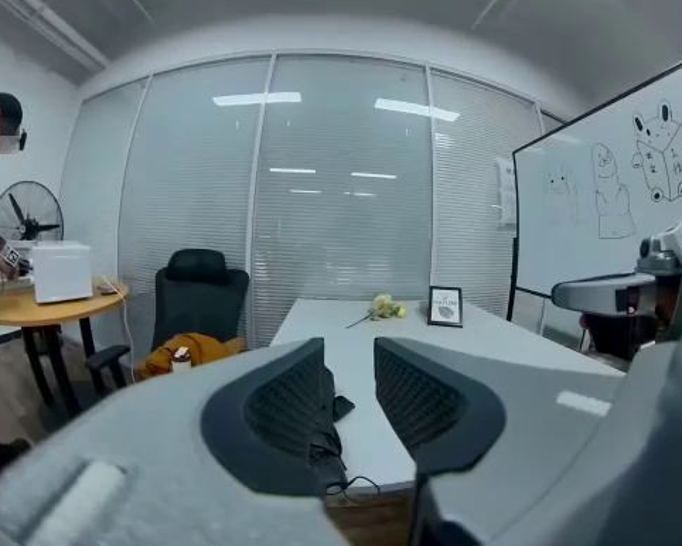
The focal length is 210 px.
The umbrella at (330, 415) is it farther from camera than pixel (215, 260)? no
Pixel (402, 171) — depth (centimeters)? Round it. 118 cm
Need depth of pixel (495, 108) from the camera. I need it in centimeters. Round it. 113 cm
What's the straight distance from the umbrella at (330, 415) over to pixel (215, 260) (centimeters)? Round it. 99 cm
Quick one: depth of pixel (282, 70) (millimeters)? 1028 mm
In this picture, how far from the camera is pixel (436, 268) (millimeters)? 1275 mm
